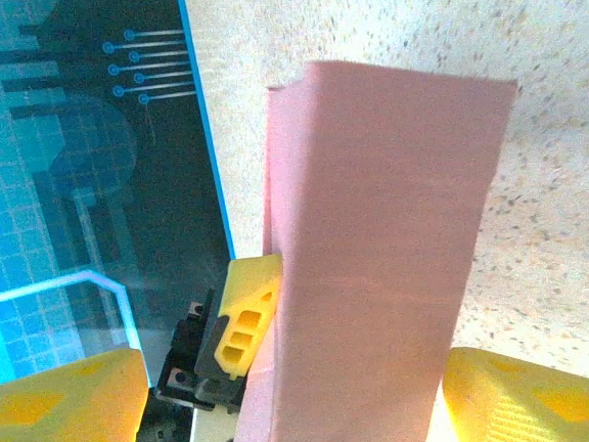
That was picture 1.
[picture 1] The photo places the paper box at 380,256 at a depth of 3.2 inches.
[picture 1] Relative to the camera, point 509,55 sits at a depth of 6.7 inches.
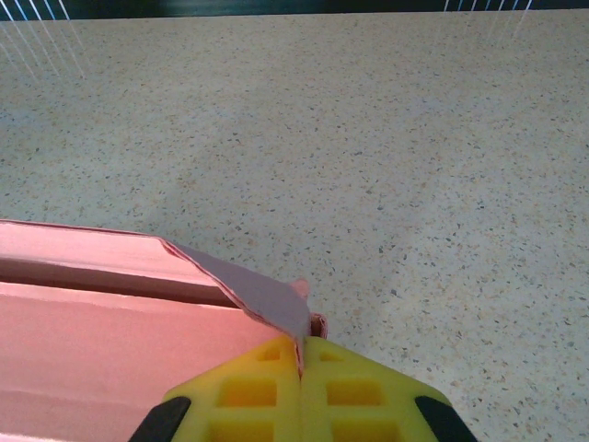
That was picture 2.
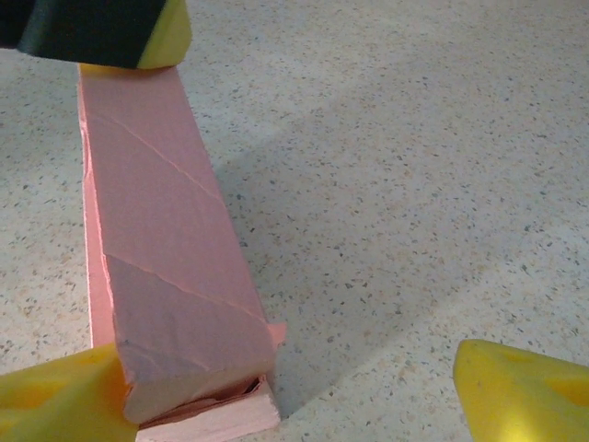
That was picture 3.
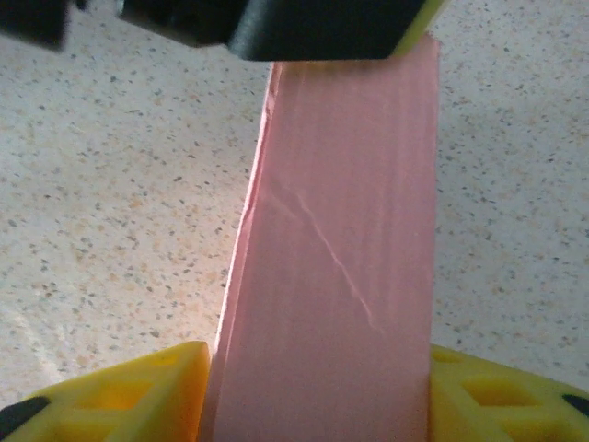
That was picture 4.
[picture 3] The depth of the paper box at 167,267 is 3.7 inches.
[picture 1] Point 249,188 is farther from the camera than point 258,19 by 6.0 inches.
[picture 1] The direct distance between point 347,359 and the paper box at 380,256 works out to 1.0 inches.
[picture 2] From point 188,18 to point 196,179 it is 12.2 inches.
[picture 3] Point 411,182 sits 10.3 inches from the camera.
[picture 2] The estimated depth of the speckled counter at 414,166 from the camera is 11.4 inches.
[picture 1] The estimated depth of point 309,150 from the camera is 2.8 inches.
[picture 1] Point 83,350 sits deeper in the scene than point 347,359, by 25.0 inches.
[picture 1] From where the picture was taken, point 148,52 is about 28.1 inches away.
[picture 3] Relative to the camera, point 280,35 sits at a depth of 14.4 inches.
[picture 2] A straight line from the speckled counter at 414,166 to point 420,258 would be 3.5 inches long.
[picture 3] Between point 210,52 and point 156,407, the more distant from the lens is point 210,52.
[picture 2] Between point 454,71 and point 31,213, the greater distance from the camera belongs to point 454,71.
